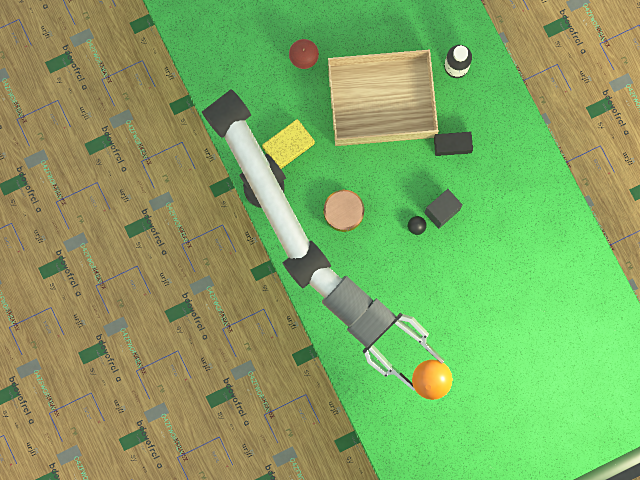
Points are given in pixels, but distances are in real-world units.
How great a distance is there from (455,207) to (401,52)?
35.1cm

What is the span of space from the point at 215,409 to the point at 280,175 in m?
0.918

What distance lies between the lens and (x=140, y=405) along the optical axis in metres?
4.245

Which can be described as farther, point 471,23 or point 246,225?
point 246,225

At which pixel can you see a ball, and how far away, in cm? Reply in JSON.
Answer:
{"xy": [417, 225], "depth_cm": 362.0}

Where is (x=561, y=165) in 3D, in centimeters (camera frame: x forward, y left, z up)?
(368.4, -51.1, 15.8)

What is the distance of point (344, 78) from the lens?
3708mm

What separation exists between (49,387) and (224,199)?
63.1 centimetres

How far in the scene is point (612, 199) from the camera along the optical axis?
433.9cm

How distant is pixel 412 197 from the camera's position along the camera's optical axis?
3.670 metres

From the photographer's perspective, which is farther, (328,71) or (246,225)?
(246,225)

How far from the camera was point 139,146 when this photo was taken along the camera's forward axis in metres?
4.352

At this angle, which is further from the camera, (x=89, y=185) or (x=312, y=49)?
(x=89, y=185)

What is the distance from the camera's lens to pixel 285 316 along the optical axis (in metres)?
4.284

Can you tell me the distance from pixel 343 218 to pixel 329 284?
11.12 inches

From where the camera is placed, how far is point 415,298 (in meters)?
3.634

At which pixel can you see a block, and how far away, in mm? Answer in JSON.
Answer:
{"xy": [443, 208], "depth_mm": 3597}

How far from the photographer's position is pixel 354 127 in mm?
3691

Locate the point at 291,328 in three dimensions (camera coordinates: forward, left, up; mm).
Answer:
(4279, 70, -218)
